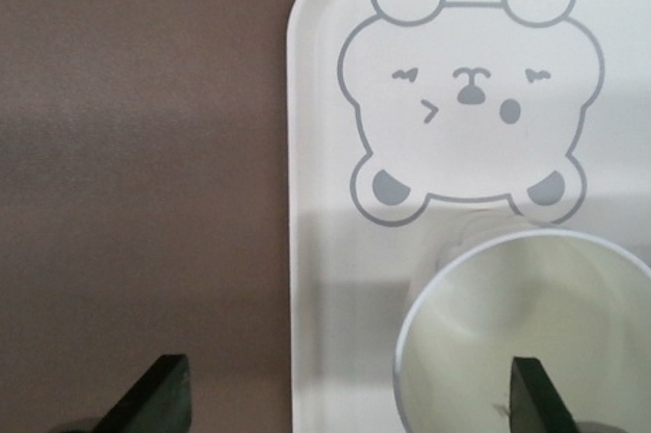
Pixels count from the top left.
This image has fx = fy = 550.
Hey, is the bear drawing located at x=470, y=104 within 8 cm of your fingertips right now? Write 1 for yes and 0 for no.
0
How far apart are the jaw tips and the cup located at x=492, y=314?
8.0 cm
